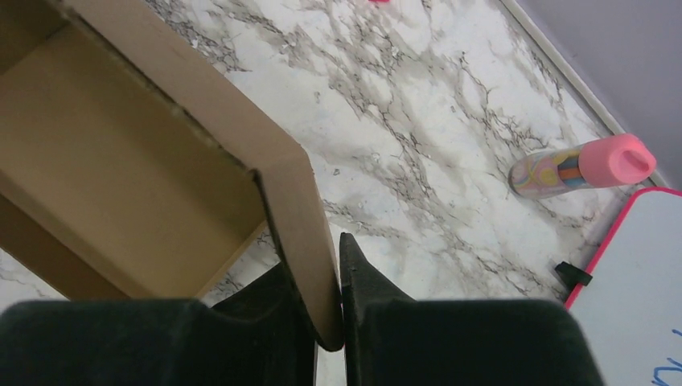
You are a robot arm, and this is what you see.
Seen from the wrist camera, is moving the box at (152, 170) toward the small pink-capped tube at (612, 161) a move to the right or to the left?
Right
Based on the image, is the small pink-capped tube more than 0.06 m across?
No
